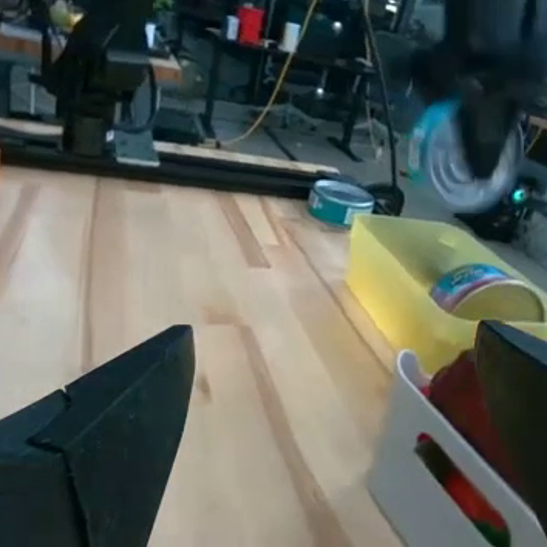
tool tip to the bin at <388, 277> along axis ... 29 cm
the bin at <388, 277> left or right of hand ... right
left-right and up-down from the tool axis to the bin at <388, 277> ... 6 cm to the right / 10 cm down
